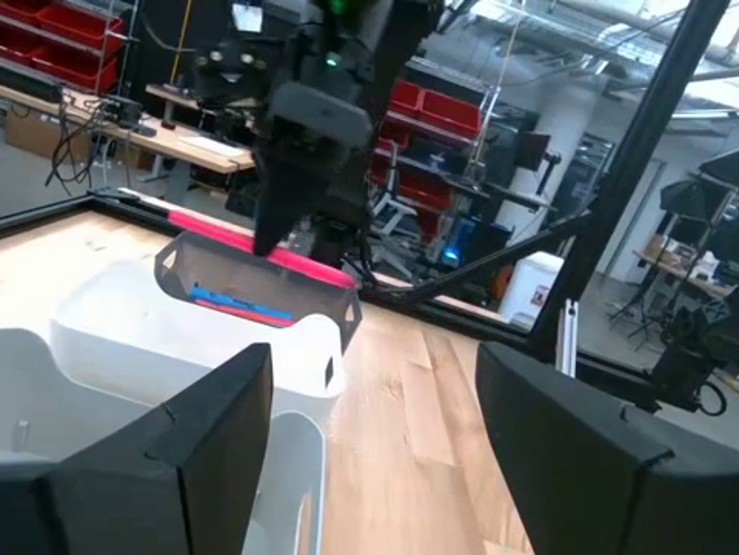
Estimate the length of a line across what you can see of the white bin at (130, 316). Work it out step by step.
True size ≈ 19.0 cm
Edges: (58, 309), (342, 390)
Apparent size = sqrt((342 - 58)^2 + (390 - 309)^2) = 295 px
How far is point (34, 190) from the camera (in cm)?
322.5
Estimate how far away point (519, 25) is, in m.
4.659
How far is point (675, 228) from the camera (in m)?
4.588
